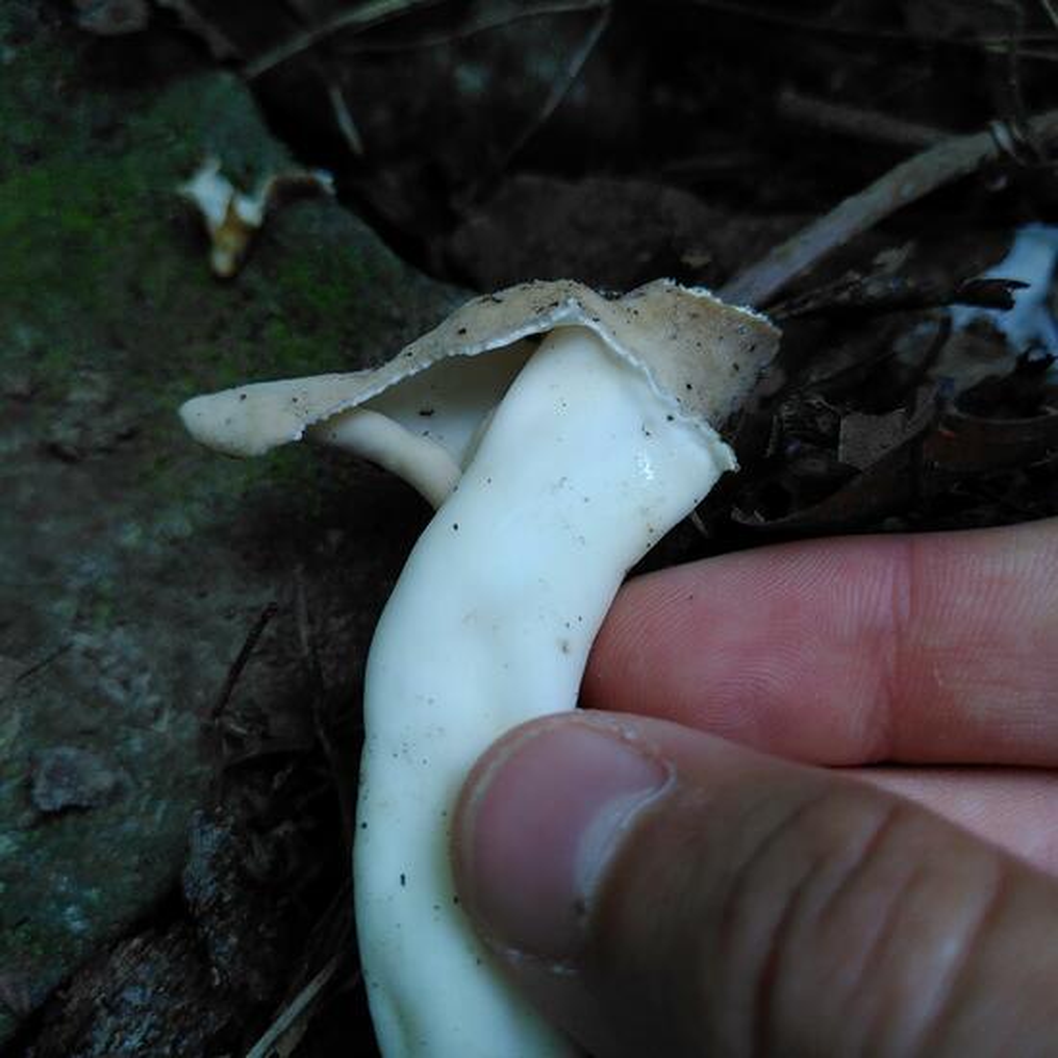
The estimated distance from the mushroom cap seen at (499, 326) to the rock seen at (72, 780) is 5 centimeters.
Straight-line distance, the small white mushroom in background seen at (243, 208) to the point at (635, 841): 7 centimeters.
Looking at the small white mushroom in background seen at (243, 208) and the mushroom cap seen at (499, 326), what sits nearer the lens is the mushroom cap.
The twig seen at (318, 701) appears at a camera distance of 14 centimeters.
